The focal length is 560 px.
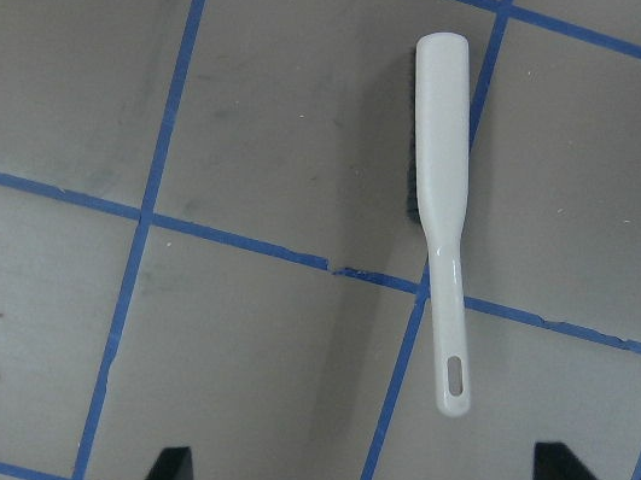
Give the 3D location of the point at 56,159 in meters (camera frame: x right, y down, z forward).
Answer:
(-0.211, -0.064, 0.447)

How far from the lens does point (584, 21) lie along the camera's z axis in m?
0.46

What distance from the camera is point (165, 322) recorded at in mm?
464

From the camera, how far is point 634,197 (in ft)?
1.55

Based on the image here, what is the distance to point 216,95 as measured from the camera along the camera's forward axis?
449 mm

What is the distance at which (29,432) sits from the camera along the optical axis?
46.7cm

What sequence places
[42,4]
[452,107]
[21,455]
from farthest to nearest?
[21,455], [42,4], [452,107]

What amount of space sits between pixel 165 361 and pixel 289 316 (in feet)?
0.36

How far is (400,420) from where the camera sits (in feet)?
1.58

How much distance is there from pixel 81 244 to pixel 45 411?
146mm

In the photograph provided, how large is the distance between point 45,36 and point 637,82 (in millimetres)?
480

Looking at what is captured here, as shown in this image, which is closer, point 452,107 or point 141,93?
point 452,107

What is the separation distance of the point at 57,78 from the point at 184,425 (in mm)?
300

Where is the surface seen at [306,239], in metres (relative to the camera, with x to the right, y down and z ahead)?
(-0.012, 0.000, 0.463)

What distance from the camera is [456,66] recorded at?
40.7 centimetres

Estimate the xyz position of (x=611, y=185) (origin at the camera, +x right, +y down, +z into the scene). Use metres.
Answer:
(0.246, -0.047, 0.472)

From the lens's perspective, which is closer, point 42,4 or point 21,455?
point 42,4

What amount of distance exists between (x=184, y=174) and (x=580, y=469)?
0.38 metres

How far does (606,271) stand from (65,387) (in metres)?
0.47

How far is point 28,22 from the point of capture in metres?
0.44

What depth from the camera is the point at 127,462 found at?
0.47 meters

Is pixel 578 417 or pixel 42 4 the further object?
pixel 578 417

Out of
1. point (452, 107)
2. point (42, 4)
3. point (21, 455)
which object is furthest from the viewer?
point (21, 455)
